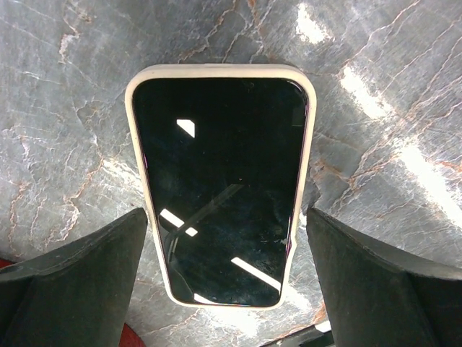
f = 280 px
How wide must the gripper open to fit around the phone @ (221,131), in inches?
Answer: 3.0 in or so.
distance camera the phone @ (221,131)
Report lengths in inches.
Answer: 4.6 in or so.
